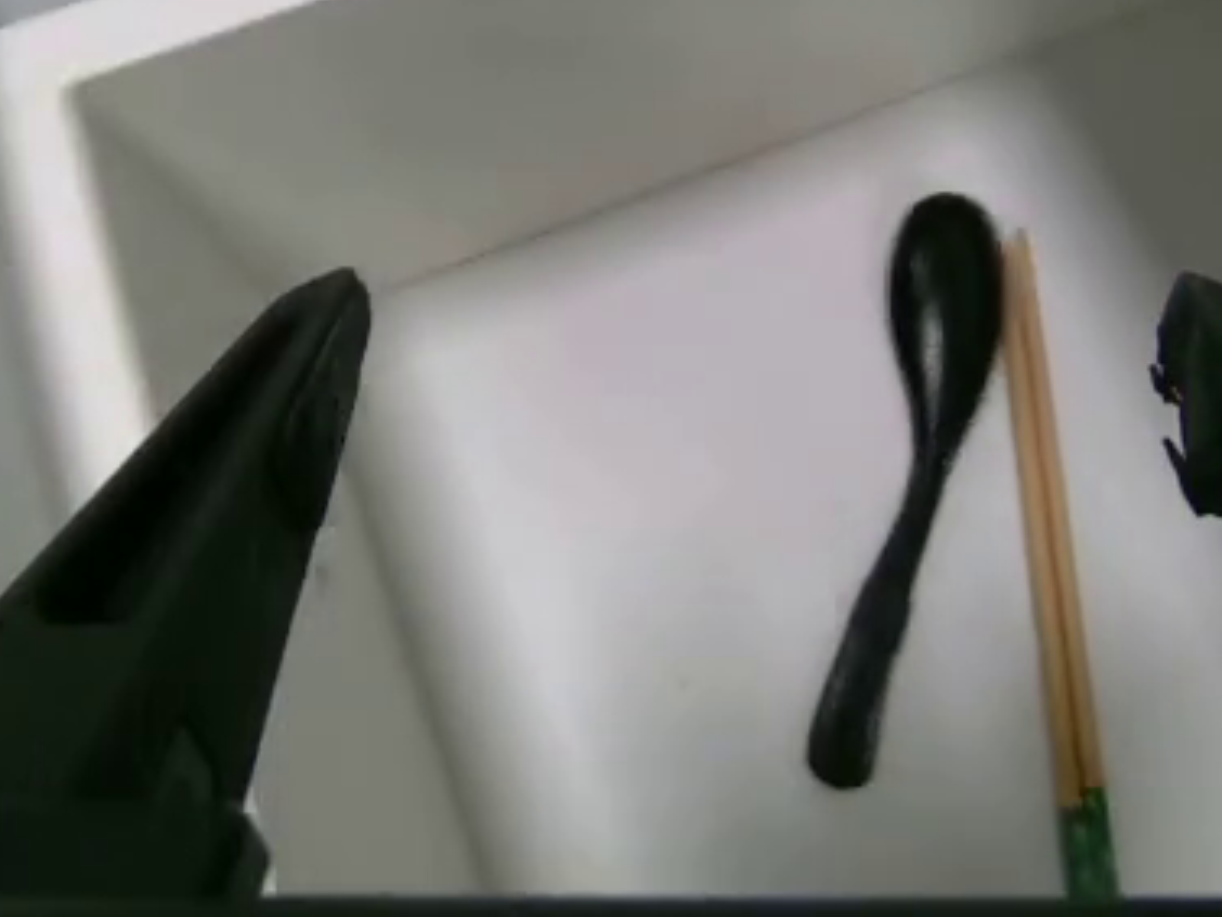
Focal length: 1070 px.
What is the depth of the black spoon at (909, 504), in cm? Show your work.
Real size ≈ 16.6 cm
Edges: (860, 785), (963, 199)
Apparent size = √((963 - 860)² + (785 - 199)²) = 595 px
Distance from the camera = focal length × real size / apparent size = 1070 × 16.6 / 595 = 29.9 cm
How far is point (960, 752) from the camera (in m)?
0.29
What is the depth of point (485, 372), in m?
0.33
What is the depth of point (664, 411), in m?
0.32
